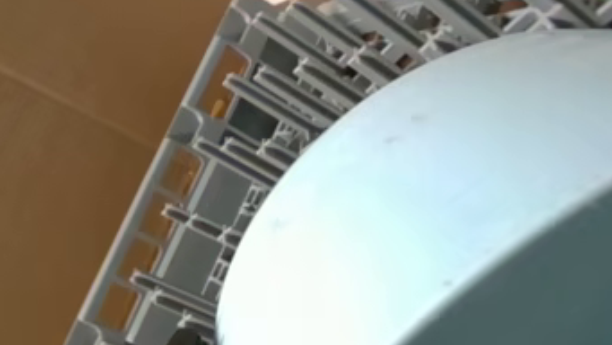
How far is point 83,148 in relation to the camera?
60.3cm

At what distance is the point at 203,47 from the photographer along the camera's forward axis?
666 millimetres

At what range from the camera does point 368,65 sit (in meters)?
0.36

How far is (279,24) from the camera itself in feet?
1.47

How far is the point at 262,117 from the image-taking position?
495 millimetres

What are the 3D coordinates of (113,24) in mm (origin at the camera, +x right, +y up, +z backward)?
(-210, 162, -610)

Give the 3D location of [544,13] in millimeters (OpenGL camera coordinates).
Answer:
(107, 73, -283)

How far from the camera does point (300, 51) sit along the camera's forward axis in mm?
448

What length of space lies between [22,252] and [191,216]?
24.3cm

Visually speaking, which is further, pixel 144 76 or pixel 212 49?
pixel 144 76

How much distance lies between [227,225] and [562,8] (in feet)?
0.97

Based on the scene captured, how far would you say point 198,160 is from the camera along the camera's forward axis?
475 mm

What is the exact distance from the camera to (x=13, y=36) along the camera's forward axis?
0.56m

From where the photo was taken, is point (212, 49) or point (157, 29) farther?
point (157, 29)

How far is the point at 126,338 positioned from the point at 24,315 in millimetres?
212

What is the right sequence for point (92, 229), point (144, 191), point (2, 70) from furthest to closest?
point (92, 229) > point (2, 70) > point (144, 191)

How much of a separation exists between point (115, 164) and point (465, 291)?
0.61m
